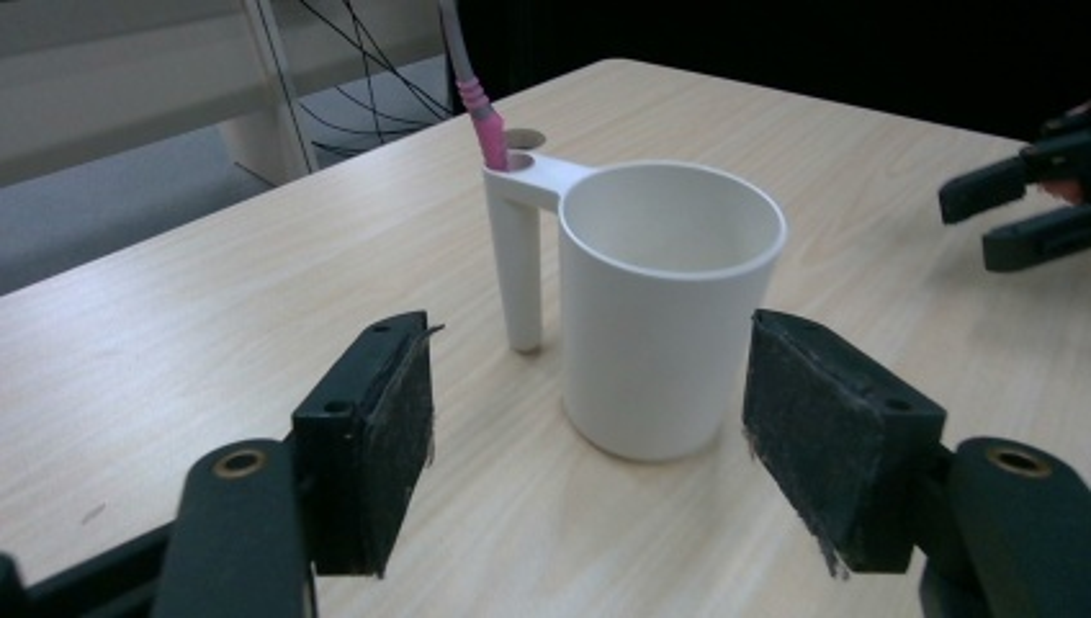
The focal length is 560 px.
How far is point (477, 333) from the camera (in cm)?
28.7
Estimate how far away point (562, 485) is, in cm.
21.7
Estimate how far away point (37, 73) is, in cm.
108.4
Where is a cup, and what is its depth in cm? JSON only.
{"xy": [670, 302], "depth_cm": 16.4}
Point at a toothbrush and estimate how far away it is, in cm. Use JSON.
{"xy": [472, 99], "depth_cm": 20.0}
